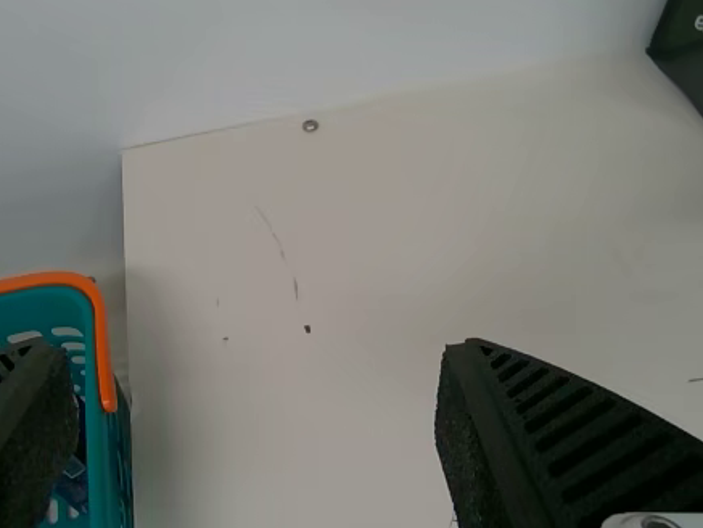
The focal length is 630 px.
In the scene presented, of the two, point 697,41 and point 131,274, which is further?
point 697,41

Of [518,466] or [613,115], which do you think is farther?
[613,115]

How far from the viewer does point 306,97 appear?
1.817ft

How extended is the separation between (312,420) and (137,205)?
241 mm

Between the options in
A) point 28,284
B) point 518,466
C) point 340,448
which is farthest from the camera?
point 28,284

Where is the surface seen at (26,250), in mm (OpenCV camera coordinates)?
(-328, -14, 608)

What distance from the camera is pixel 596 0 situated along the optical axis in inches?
21.62

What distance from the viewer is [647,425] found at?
0.091m

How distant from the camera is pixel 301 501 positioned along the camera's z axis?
365 mm

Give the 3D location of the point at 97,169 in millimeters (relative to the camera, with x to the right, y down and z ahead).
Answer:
(-230, -85, 556)

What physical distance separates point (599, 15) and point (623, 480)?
1.846ft

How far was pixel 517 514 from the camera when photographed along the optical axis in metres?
0.079

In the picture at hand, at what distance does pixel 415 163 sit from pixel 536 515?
46.1 cm

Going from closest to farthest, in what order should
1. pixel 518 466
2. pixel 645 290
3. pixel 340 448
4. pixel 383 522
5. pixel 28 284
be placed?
1. pixel 518 466
2. pixel 383 522
3. pixel 340 448
4. pixel 28 284
5. pixel 645 290

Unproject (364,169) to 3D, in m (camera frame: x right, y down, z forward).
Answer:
(0.010, -0.076, 0.522)

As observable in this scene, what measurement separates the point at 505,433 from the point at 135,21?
0.458 meters

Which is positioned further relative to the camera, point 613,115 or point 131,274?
point 613,115

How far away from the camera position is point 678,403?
1.308ft

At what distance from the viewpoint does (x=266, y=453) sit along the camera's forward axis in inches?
15.09

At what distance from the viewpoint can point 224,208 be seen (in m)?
0.503

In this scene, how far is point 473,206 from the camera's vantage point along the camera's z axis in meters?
0.495

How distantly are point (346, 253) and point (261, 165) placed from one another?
0.390 ft

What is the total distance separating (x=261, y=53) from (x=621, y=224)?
30.6 centimetres
